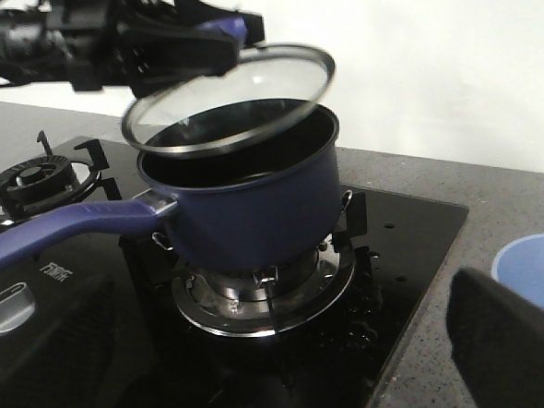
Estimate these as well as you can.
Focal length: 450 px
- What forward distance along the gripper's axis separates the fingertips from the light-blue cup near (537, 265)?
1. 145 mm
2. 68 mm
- 1.
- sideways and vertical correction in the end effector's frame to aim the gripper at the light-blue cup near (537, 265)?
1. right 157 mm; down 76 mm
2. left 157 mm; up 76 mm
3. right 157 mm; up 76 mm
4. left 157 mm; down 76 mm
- 1.
